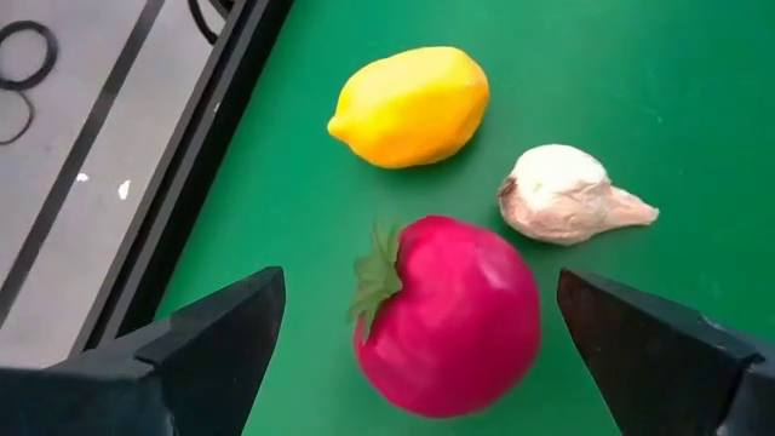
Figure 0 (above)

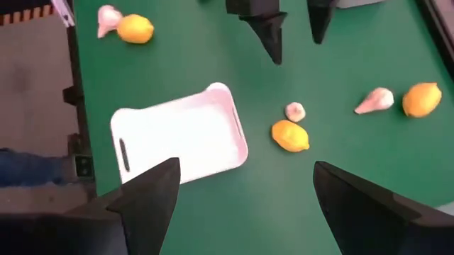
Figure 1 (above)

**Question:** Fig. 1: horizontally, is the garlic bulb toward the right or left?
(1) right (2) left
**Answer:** (1)

